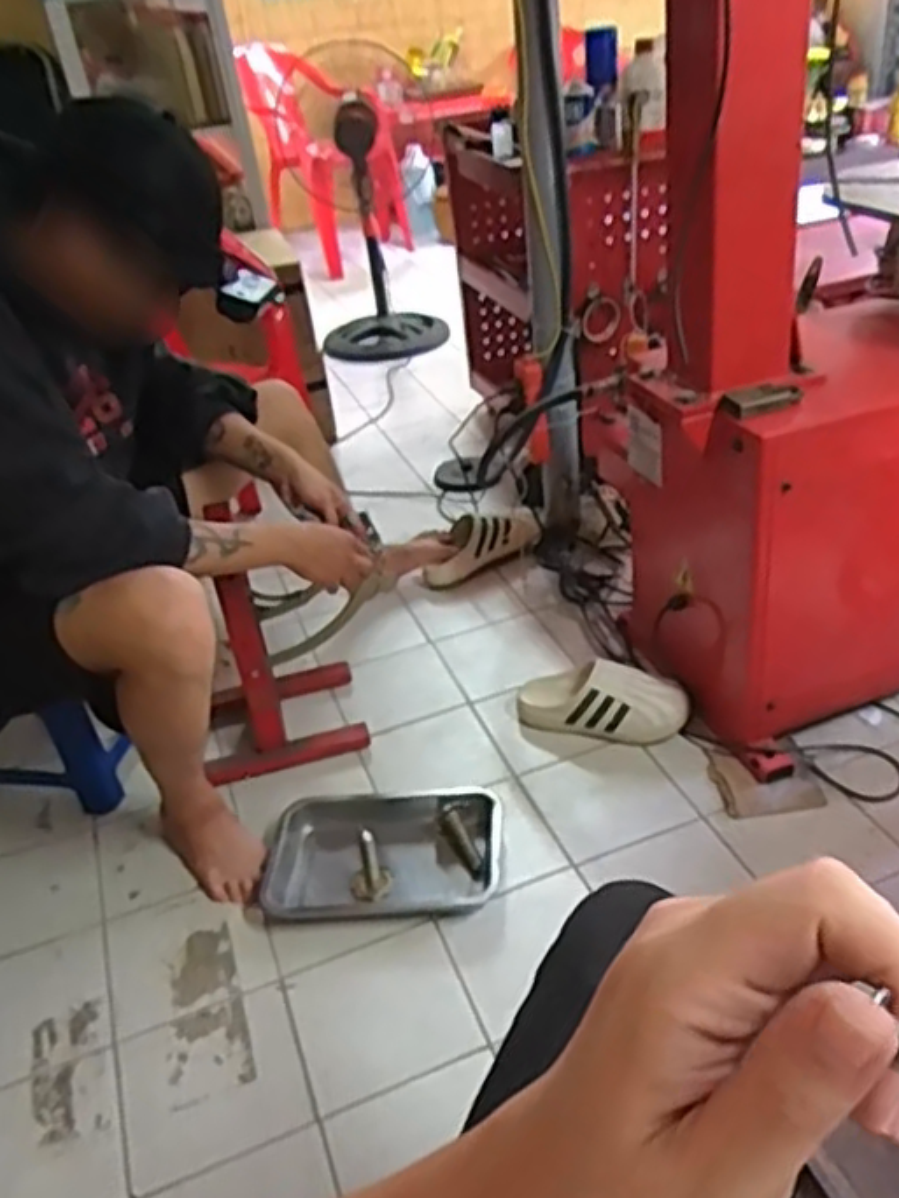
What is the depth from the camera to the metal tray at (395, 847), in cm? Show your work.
Edges: (264, 861), (501, 850)
Actual size across the line of sight ≈ 32.7 cm
Apparent size = √((501 − 264)² + (861 − 850)²) = 237 px
Focal length ≈ 1000 px
Distance from the camera = focal length × actual size / apparent size = 1000 × 32.7 / 237 = 138.0 cm
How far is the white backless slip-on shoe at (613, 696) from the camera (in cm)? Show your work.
Edges: (520, 686), (690, 713)
Actual size across the line of sight ≈ 26.8 cm
Apparent size = √((690 − 520)² + (713 − 686)²) = 172 px
Distance from the camera = focal length × actual size / apparent size = 1000 × 26.8 / 172 = 155.8 cm
